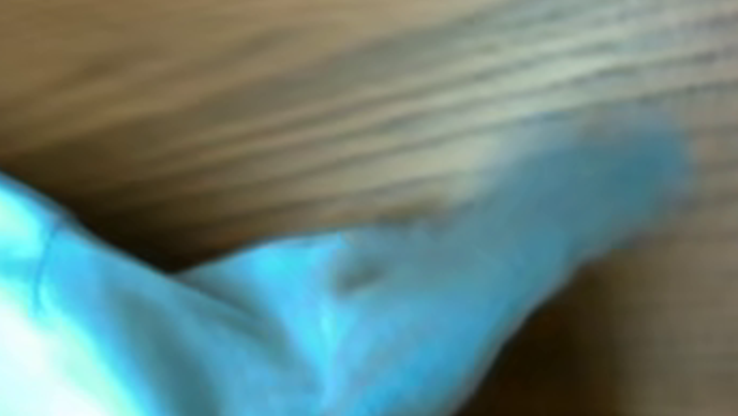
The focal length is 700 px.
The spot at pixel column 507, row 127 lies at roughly 8.4 in from the camera.
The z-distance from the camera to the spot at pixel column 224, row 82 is 9.4 in.
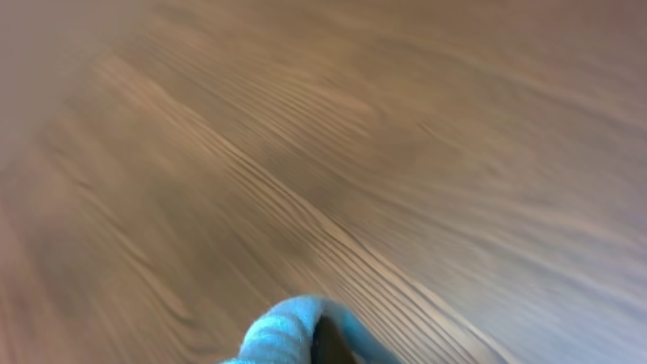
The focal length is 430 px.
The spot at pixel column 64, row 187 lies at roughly 22.7 in from the camera.
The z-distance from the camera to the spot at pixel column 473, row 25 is 17.8 in.
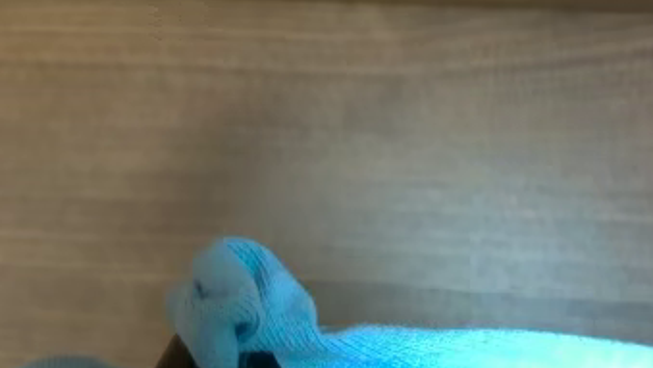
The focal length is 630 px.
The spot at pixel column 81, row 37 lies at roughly 14.6 in from the camera.
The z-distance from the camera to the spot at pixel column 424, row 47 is 14.8 in.
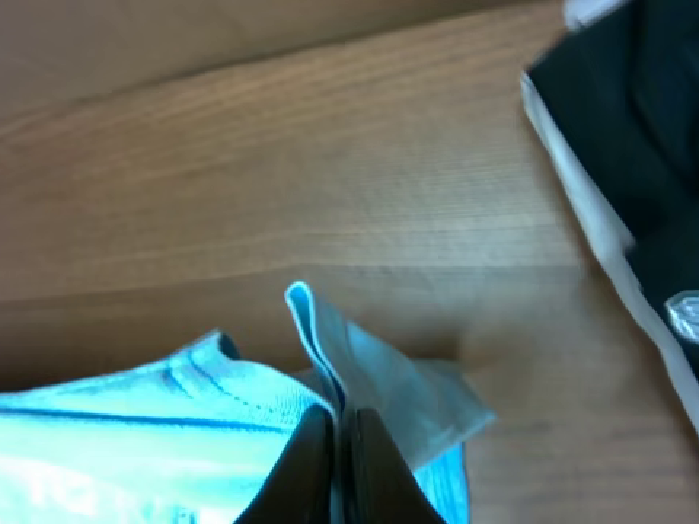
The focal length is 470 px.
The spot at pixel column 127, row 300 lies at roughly 14.0 in from the camera.
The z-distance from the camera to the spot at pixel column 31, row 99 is 14.7 in.
